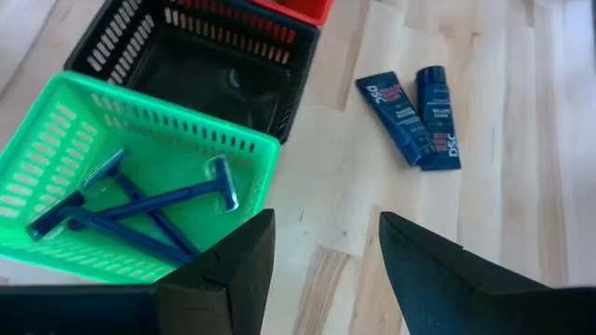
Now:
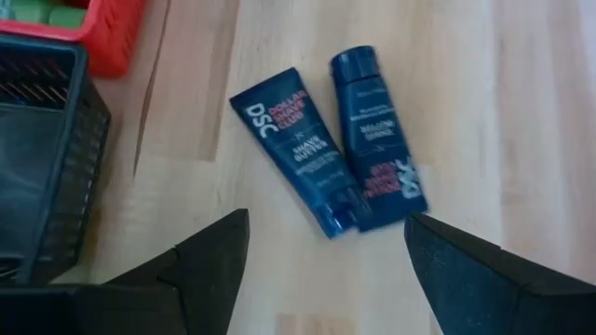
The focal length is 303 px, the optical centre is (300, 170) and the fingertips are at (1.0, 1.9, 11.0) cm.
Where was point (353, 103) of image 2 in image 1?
[429, 95]
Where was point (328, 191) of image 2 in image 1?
[415, 135]
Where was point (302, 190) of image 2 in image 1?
[398, 134]
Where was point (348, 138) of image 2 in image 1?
[423, 113]
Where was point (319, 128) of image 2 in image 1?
[409, 104]
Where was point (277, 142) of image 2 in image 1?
[387, 107]
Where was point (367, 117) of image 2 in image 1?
[436, 104]
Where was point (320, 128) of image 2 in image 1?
[410, 105]
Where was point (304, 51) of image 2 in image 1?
[396, 65]
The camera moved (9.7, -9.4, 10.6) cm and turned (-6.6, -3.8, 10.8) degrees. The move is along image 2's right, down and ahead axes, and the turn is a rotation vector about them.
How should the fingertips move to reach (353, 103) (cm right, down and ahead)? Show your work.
Match in image 1: (429, 95)
Lens distortion: small
Without the rotation = (429, 95) rotated by (6.6, 3.8, -10.8) degrees = (438, 27)
Disparity in x = 438 - 353 = 85 px
Pixels from centre = 438 - 300 = 138 px
Depth = (focal length * move right - pixels from centre * move ahead) / disparity = (303 * 9.7 - 138 * 10.6) / 85 = (2939.1 - 1462.8) / 85 = 1476.3 / 85 = 17.4 cm
Right of the camera = (x - centre x) * depth / focal length = (353 - 300) * 17.4 / 303 = 3.0 cm
Down from the camera = (y - centre y) * depth / focal length = (103 - 170) * 17.4 / 303 = -3.8 cm
Offset = (right, down, depth) - fingertips = (3.0, -3.8, 17.4) - (1.0, 1.9, 11.0) = (2.0, -5.7, 6.4) cm
Between the fingers? no
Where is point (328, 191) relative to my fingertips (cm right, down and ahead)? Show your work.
Match in image 1: (415, 135)
Lens distortion: small
Without the rotation = (415, 135) rotated by (6.6, 3.8, -10.8) degrees = (429, 73)
Disparity in y = 73 - 191 = -118 px
Pixels from centre = 73 - 170 = -97 px
Depth = (focal length * move down - pixels from centre * move ahead) / disparity = (303 * (-9.4) - (-97) * 10.6) / (-118) = (-2848.2 - (-1028.2)) / (-118) = -1820 / (-118) = 15.4 cm
Right of the camera = (x - centre x) * depth / focal length = (328 - 300) * 15.4 / 303 = 1.4 cm
Down from the camera = (y - centre y) * depth / focal length = (191 - 170) * 15.4 / 303 = 1.1 cm
Offset = (right, down, depth) - fingertips = (1.4, 1.1, 15.4) - (1.0, 1.9, 11.0) = (0.4, -0.8, 4.4) cm
Between the fingers? no
